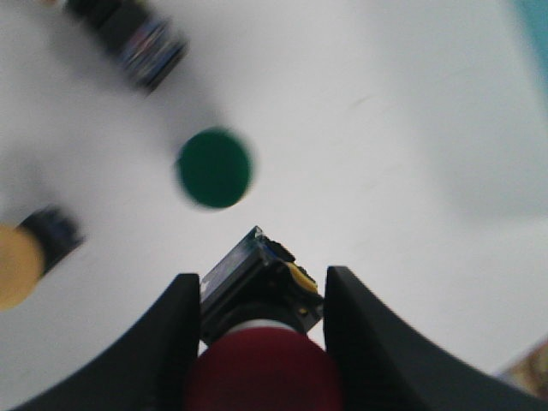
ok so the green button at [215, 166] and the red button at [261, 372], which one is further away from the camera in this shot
the green button

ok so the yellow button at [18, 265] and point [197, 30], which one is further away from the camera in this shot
point [197, 30]

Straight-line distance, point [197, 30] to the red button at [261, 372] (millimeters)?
Roughly 232 mm in a straight line.

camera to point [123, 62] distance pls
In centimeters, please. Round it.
24 cm from the camera.

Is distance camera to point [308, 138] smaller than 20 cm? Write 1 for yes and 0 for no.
0

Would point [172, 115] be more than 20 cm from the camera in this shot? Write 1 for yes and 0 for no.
1

